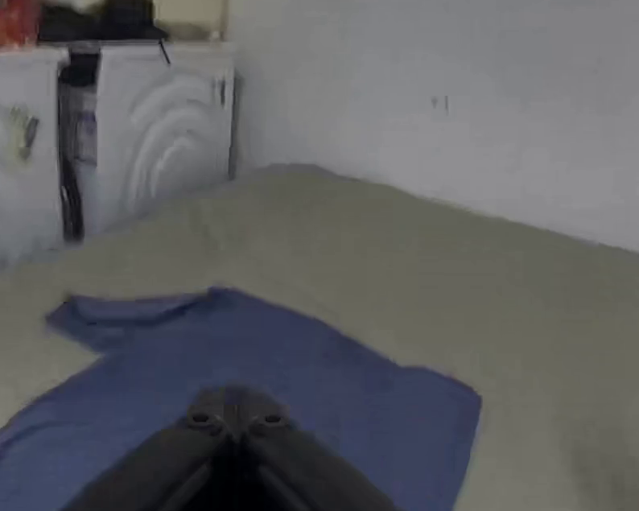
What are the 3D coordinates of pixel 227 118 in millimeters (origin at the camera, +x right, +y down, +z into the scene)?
(-260, -394, 1253)

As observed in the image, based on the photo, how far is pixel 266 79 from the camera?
1.348 meters

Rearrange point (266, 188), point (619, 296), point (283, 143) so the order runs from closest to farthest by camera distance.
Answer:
1. point (619, 296)
2. point (266, 188)
3. point (283, 143)

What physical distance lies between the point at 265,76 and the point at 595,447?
1.284 m

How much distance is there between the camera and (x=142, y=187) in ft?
3.225

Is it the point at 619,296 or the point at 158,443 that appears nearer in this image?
the point at 158,443

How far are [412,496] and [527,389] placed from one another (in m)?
0.236

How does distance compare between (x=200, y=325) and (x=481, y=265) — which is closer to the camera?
(x=200, y=325)

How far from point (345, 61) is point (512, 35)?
1.581 ft

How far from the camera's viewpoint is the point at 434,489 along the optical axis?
1.304 feet

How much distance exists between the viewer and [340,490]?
0.075 metres

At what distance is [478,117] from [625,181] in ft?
1.510

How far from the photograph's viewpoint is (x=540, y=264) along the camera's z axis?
2.880 ft

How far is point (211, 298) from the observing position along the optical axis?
1.922ft

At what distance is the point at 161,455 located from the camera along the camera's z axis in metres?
0.081

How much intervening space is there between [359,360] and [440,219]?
56.0 centimetres

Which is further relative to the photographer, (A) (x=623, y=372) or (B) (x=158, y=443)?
(A) (x=623, y=372)

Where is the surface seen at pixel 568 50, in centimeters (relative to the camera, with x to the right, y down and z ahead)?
(67.9, -50.7, 102.3)

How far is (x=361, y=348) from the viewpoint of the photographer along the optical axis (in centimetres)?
55.7

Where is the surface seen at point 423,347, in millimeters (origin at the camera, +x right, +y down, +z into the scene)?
(137, 120, 585)

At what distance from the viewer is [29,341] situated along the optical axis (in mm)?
435

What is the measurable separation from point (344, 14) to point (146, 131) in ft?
2.231

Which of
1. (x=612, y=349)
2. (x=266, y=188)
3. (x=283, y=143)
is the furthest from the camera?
(x=283, y=143)
